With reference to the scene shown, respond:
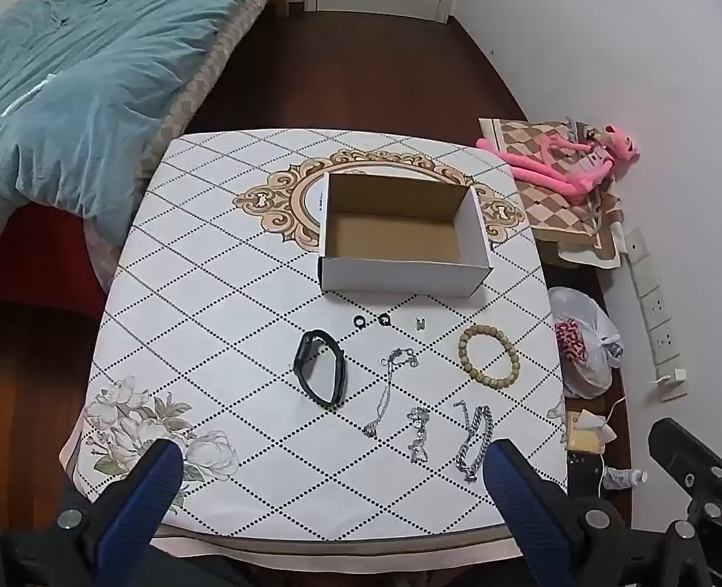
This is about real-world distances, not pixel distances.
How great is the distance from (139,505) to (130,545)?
0.01m

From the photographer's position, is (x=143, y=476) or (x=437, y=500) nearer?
(x=143, y=476)

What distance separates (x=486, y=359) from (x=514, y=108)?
1.45m

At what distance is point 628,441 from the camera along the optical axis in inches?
28.35

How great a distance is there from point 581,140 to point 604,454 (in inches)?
35.58

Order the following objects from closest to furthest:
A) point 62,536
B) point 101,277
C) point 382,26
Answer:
1. point 62,536
2. point 101,277
3. point 382,26

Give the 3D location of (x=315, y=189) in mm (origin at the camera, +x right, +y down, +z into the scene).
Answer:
(-60, -144, 485)

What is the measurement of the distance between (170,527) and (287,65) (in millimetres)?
1780

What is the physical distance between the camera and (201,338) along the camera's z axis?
0.37 m

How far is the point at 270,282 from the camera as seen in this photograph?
411 mm

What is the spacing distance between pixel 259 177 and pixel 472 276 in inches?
12.52

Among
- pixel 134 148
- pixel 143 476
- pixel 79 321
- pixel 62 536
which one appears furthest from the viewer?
pixel 79 321

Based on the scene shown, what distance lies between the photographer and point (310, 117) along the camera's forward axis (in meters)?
1.26

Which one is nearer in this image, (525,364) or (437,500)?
(437,500)

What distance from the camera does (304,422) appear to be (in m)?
0.34

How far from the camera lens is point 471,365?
0.39 meters

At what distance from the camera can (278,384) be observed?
0.36m

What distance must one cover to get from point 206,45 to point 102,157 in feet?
1.47

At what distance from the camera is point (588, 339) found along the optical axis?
0.73 m

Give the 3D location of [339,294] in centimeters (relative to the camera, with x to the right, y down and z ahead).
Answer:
(-2.4, 0.1, 41.3)

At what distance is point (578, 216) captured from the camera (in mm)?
864

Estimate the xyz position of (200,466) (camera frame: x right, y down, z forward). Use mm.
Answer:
(-159, 171, 308)

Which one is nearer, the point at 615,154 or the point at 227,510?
the point at 227,510
